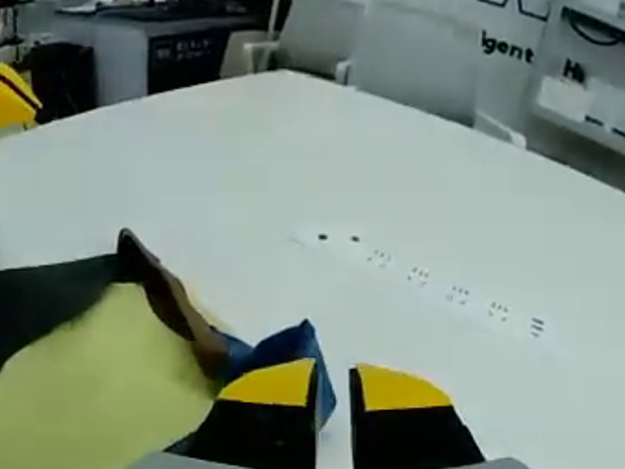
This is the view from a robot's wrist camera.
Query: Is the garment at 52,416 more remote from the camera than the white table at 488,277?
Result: No.
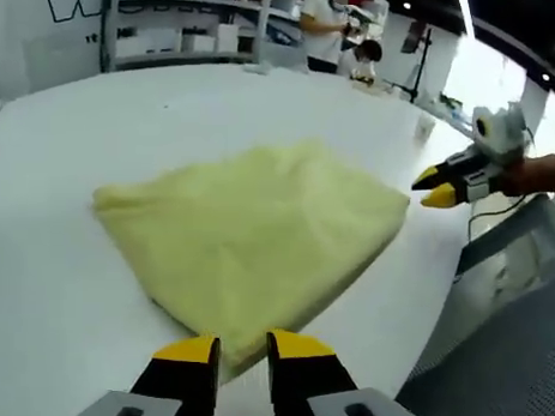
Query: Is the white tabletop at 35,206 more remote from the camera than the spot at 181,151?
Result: No.
